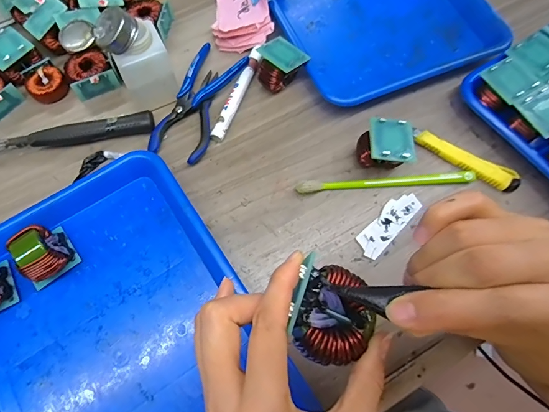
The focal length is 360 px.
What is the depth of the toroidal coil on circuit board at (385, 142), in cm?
37.4
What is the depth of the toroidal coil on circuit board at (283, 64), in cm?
41.6
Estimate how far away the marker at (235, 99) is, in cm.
42.4
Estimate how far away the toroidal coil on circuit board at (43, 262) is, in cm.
33.7
